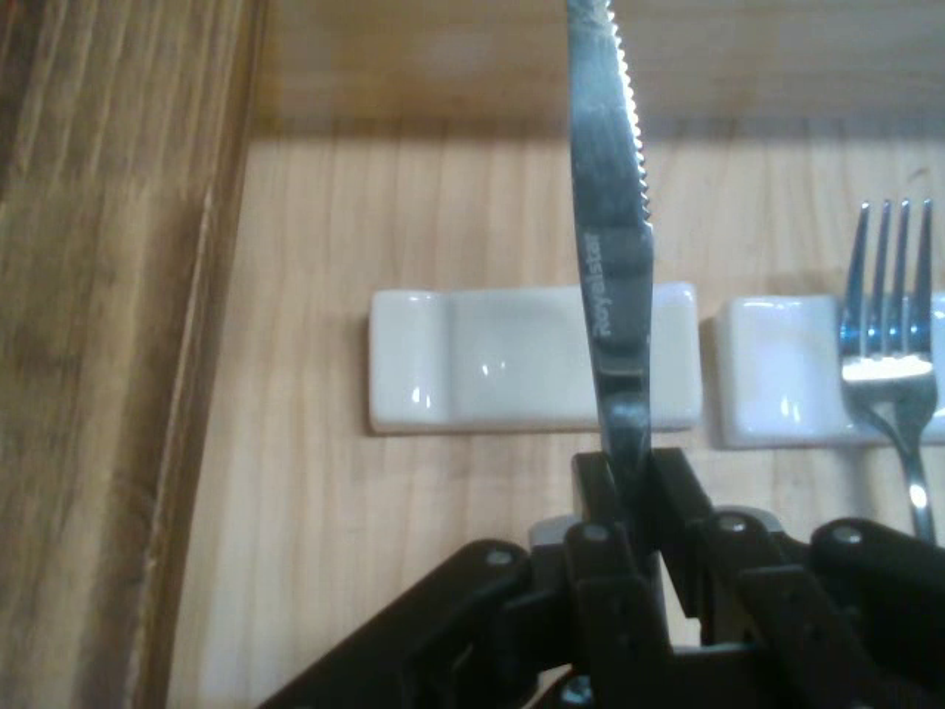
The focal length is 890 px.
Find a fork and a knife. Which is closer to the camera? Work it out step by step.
Fork: pixel (885, 327), depth ≈ 26.3 cm
Knife: pixel (612, 265), depth ≈ 17.0 cm
Depths: 17.0 < 26.3
Answer: knife
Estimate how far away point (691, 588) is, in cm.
14.4
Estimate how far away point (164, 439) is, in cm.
18.3
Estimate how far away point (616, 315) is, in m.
0.173
